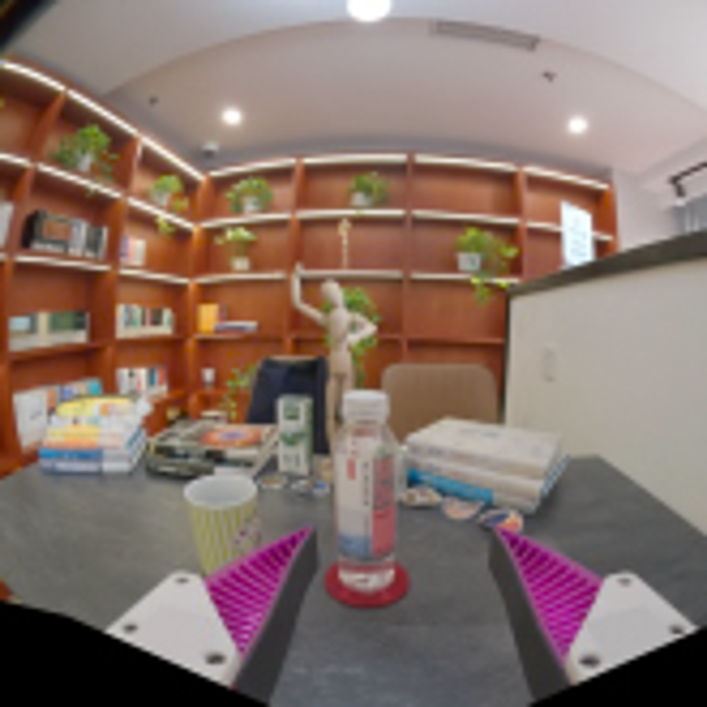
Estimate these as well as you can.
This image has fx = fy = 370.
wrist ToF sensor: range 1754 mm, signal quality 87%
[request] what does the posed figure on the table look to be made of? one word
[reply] wood
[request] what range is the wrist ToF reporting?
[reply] The wrist ToF is reporting a range of 1754 mm.
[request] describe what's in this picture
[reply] A gripper with magenta ribbed fingers faces a bottle on a red coaster, on a grey table with books, a cup and a wooden mannequin, with plant-filled shelves behind.
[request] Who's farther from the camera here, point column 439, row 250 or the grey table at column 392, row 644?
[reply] point column 439, row 250
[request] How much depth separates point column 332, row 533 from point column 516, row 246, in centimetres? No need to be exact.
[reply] 188
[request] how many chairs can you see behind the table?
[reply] two
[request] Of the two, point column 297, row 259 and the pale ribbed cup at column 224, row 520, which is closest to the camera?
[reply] pale ribbed cup at column 224, row 520
